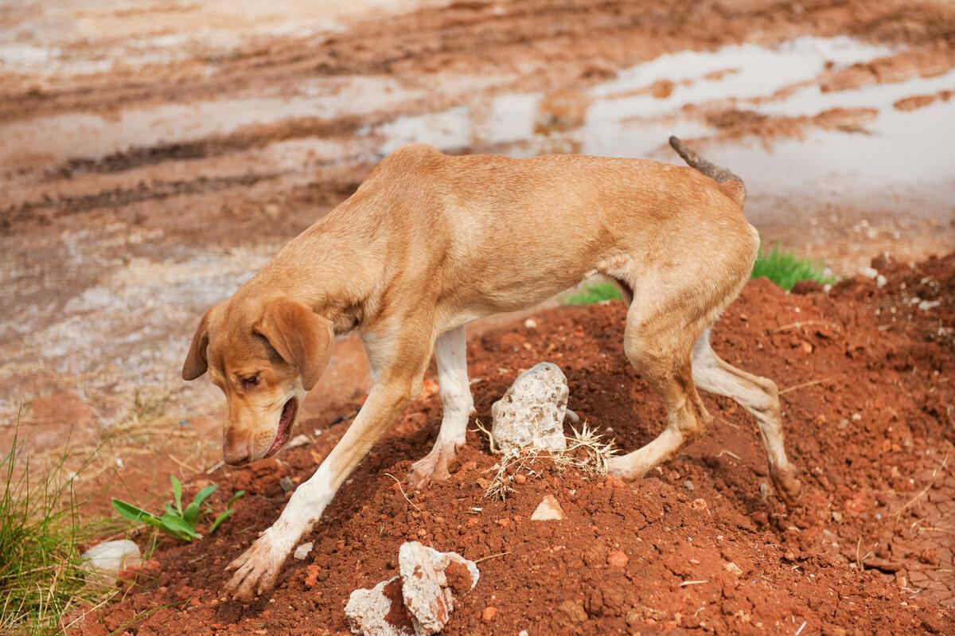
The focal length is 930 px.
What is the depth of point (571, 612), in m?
3.943
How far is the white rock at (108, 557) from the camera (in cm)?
557.8
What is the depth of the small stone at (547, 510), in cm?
457.0
